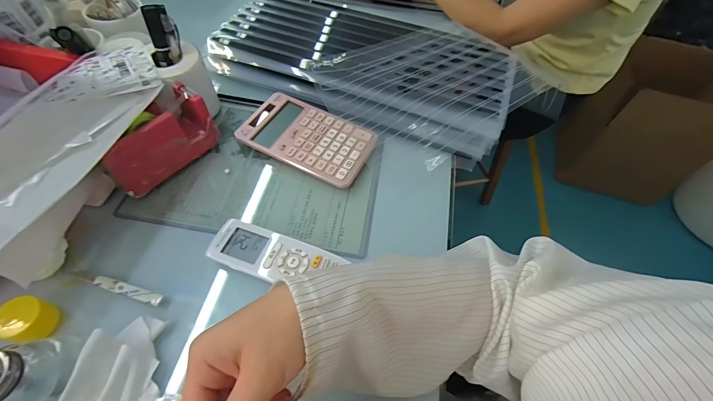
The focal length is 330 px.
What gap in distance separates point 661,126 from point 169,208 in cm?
149.9

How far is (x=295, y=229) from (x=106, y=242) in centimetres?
21.4

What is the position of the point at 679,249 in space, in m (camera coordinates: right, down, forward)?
(1.210, 0.183, 1.253)

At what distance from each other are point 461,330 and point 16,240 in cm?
38.6

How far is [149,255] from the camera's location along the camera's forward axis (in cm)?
37.5

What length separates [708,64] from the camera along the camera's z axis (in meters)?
1.064

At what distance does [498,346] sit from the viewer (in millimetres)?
288

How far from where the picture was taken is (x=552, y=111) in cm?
61.0

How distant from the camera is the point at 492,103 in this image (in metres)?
0.471

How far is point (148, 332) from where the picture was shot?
31.9 centimetres

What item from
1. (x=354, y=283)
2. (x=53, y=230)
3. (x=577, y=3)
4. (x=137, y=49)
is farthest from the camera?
(x=577, y=3)

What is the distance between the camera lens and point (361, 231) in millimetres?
409

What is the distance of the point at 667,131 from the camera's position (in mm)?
1160

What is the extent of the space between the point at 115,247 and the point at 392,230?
1.050ft

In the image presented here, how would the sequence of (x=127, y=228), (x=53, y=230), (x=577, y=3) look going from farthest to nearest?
(x=577, y=3)
(x=127, y=228)
(x=53, y=230)

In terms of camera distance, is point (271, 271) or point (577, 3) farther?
point (577, 3)

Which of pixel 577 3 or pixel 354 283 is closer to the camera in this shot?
pixel 354 283

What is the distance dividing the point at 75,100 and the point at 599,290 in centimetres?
52.7

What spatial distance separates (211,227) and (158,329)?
0.121 meters

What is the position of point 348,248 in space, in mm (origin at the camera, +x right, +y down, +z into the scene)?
(-10, 57, 396)

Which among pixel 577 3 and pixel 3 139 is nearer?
pixel 3 139

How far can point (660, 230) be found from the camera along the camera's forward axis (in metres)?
1.286

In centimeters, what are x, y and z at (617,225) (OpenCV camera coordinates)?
(104.2, 10.2, 133.4)
